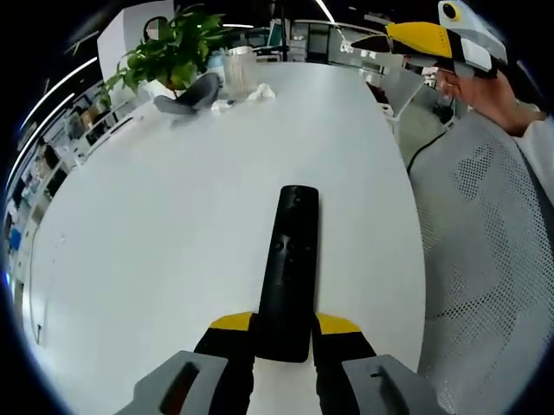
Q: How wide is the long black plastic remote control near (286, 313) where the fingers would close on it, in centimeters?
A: 3.3 cm.
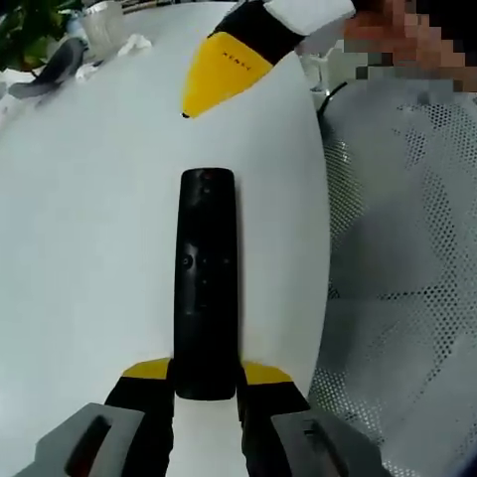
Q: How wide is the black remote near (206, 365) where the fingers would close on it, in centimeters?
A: 3.4 cm.
